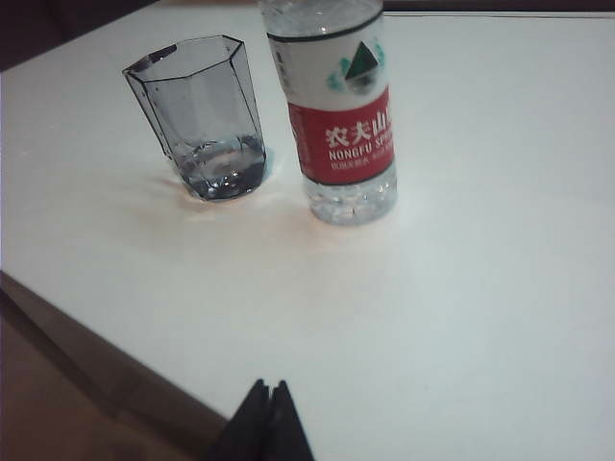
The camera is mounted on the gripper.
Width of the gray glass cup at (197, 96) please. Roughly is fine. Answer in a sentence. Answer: For the gray glass cup at (197, 96), the width is 8 cm.
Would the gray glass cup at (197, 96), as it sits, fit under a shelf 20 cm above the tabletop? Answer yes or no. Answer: Yes.
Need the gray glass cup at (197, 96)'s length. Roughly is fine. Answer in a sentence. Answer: The maximum extent of the gray glass cup at (197, 96) is roughly 12 cm.
